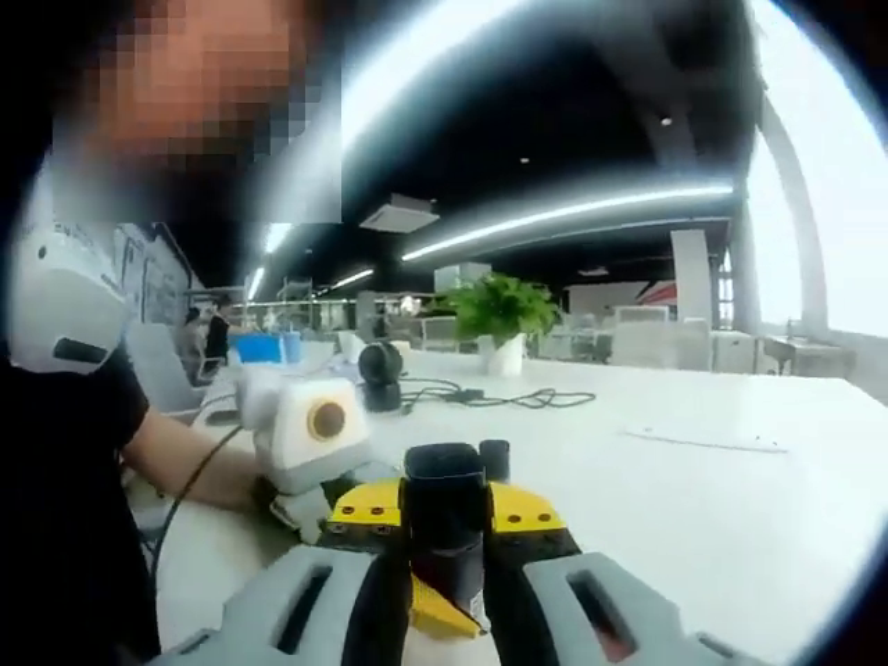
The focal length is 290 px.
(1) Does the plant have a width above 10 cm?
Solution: yep
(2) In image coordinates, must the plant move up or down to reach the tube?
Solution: down
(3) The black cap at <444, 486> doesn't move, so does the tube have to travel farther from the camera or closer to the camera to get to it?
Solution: closer
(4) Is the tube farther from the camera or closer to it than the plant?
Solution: closer
